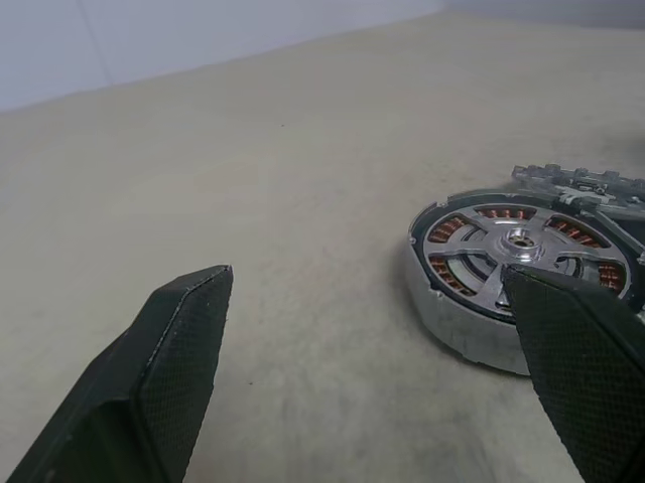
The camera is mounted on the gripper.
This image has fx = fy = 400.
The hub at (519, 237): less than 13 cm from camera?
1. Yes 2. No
2
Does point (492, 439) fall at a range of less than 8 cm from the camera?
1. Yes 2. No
2
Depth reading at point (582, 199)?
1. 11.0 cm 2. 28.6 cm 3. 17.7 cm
3
